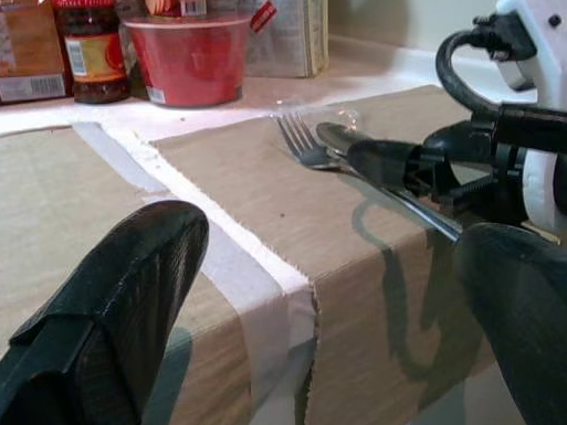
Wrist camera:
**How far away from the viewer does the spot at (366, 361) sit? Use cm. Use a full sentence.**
Relative to the camera, the spot at (366, 361) sits at a depth of 27.7 centimetres.

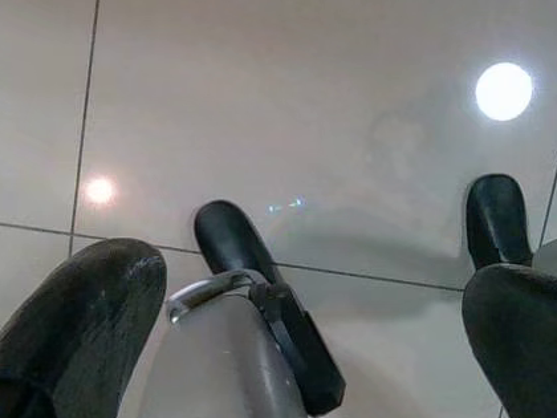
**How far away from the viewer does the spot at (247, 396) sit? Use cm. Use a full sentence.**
Relative to the camera, the spot at (247, 396) sits at a depth of 19.0 centimetres.

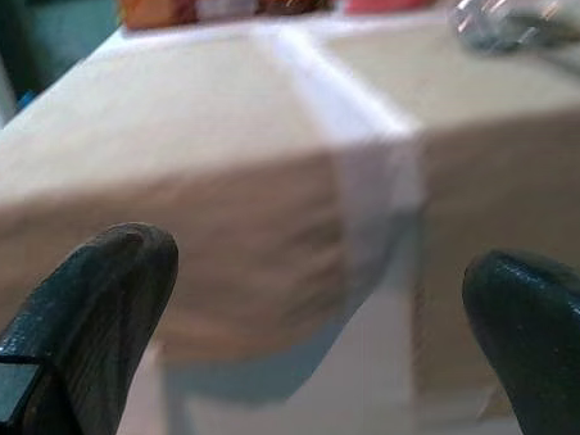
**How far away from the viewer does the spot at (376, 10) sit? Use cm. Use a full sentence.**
Relative to the camera, the spot at (376, 10) sits at a depth of 48.9 centimetres.

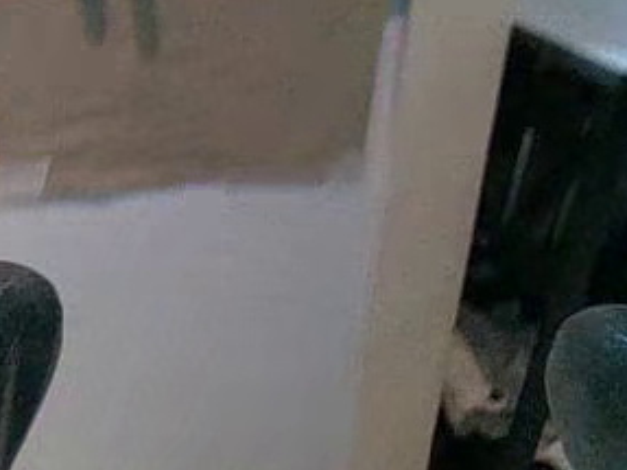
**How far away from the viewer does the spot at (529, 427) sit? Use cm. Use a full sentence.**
Relative to the camera, the spot at (529, 427) sits at a depth of 91.2 centimetres.

